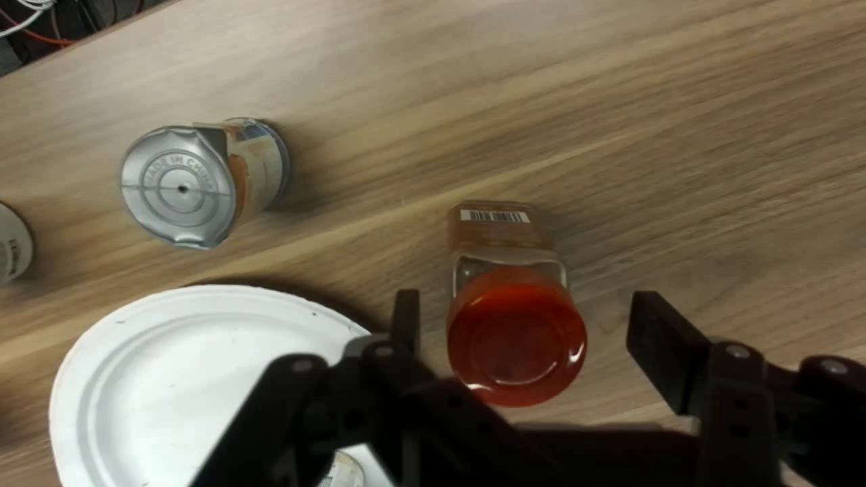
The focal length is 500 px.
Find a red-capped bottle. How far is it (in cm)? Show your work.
Location: (515, 323)
Endpoints: (452, 303), (572, 303)
Size in pixels = 572 - 452 = 120 px
Physical size: about 3.7 cm
Depth = focal length * physical size / size in pixels = 500 * 3.7 / 120 = 15.4 cm
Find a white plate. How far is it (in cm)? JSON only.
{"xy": [160, 369], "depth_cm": 28.0}
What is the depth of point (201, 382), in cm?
28.3
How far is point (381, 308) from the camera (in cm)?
26.8
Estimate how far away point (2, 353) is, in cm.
28.4
